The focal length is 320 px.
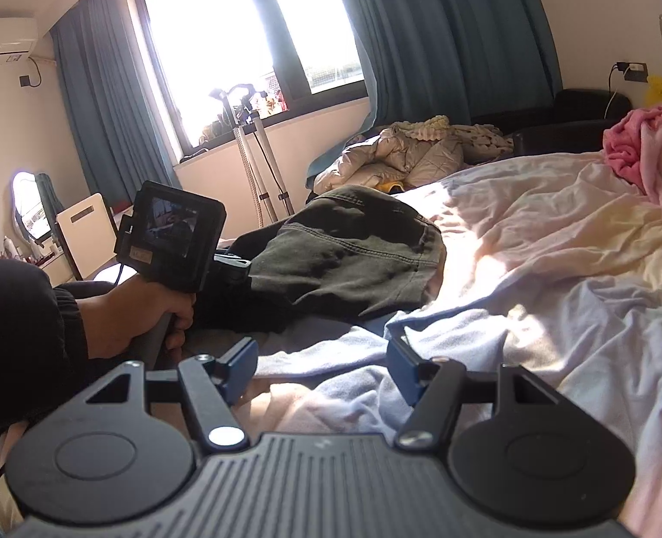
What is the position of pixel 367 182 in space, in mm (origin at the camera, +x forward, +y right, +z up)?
(1189, 141, 327)

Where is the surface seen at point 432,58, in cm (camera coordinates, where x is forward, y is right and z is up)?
(133.5, 52.7, 107.5)

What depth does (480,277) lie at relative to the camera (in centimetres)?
34.0

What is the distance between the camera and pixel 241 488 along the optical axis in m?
0.042

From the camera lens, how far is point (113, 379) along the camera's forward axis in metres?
0.070

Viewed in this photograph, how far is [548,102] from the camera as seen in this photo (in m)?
1.364

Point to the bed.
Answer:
(544,248)

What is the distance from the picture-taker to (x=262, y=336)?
0.371 m

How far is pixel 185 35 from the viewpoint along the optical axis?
1540mm

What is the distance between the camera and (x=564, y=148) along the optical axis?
84.2cm

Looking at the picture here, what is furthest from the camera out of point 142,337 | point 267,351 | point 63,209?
point 63,209

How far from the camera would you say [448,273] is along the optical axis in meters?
0.368

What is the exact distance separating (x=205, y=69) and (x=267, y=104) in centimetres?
53.0

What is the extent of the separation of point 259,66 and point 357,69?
0.595 metres

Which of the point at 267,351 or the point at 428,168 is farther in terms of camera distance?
the point at 428,168

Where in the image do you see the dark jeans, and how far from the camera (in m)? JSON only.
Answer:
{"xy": [354, 257], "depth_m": 0.411}

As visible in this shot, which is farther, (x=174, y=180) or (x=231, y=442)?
(x=174, y=180)

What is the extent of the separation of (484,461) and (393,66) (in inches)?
67.45

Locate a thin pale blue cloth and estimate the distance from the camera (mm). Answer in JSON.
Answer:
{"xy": [350, 378], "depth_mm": 269}

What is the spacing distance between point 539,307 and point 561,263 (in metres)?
0.071
